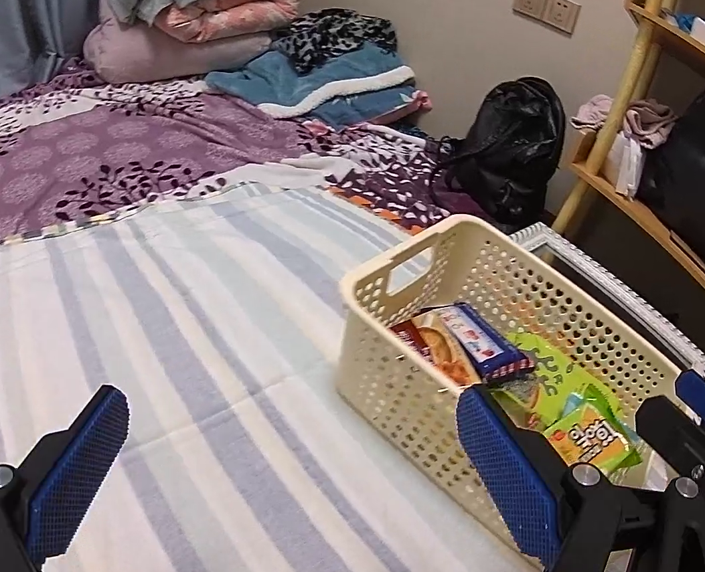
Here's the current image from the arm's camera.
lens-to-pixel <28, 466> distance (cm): 6.1
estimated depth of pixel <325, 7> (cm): 121.7
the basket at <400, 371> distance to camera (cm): 25.4
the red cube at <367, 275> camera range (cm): red cube not found
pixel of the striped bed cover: <193, 371>
